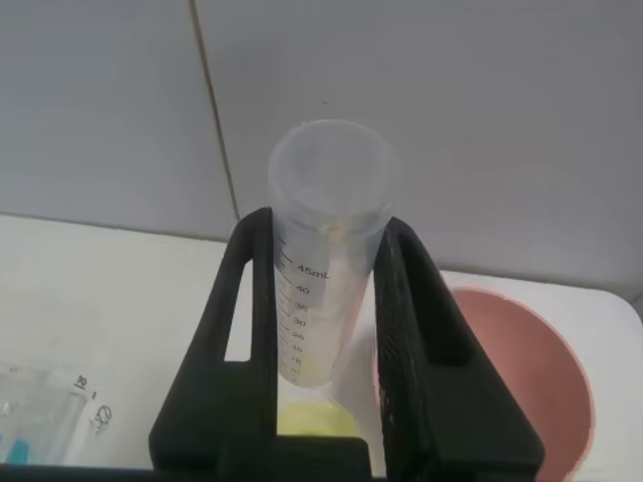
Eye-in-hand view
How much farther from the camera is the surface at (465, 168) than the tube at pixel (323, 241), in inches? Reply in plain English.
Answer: 9.0 inches more distance.
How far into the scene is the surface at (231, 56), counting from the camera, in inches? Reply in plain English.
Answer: Maybe 11.0 inches.
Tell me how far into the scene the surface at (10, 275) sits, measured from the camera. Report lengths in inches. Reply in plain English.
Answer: It's 17.2 inches away.
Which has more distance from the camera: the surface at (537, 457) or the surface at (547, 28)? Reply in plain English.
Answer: It's the surface at (547, 28).
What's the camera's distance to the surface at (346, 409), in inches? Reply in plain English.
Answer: Around 14.5 inches.
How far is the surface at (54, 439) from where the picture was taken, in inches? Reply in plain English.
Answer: Its depth is about 13.3 inches.
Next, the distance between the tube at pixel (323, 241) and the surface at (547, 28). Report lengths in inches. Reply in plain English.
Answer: I get 8.5 inches.
